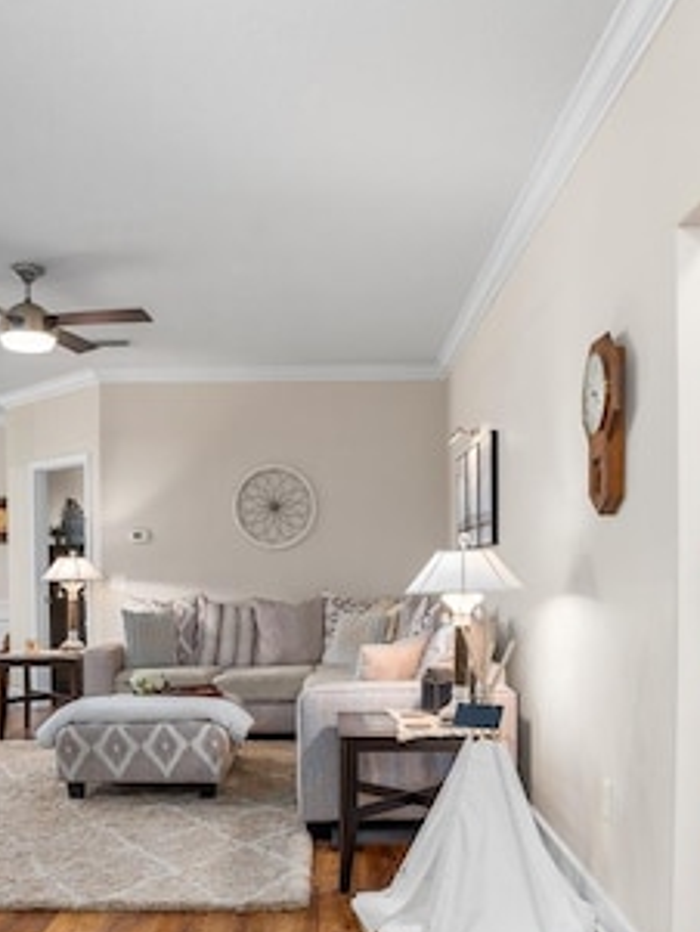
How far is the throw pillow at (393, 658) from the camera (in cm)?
500.4
